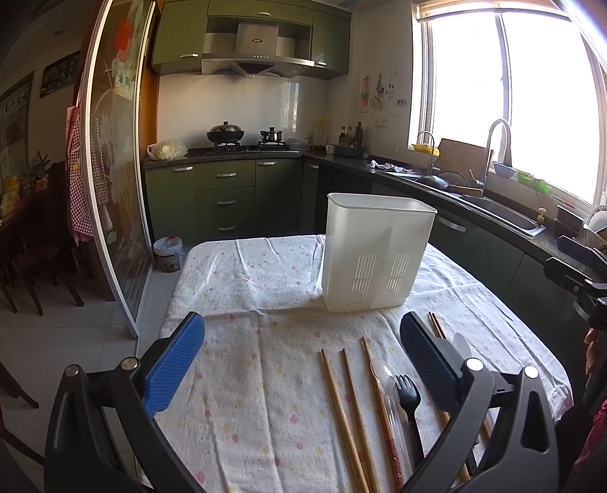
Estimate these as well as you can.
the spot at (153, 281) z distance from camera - 1449 mm
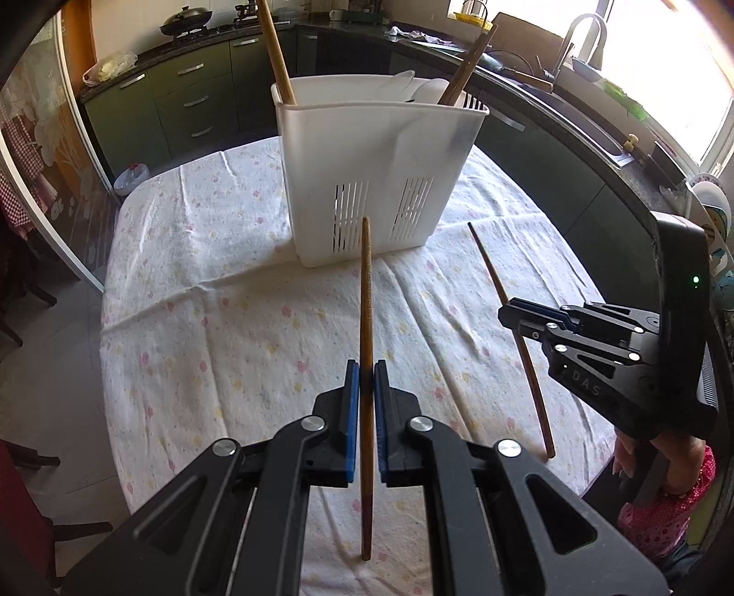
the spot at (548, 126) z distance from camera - 457 mm
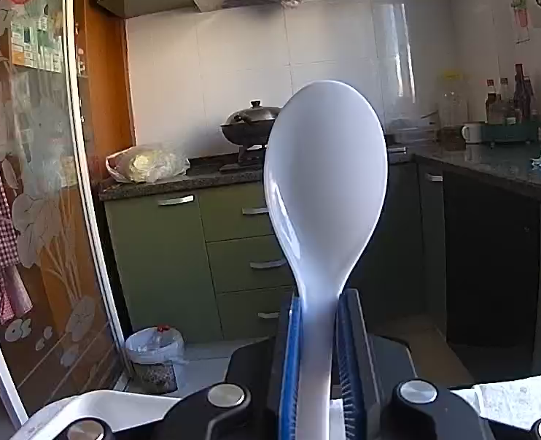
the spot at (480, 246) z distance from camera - 1193 mm
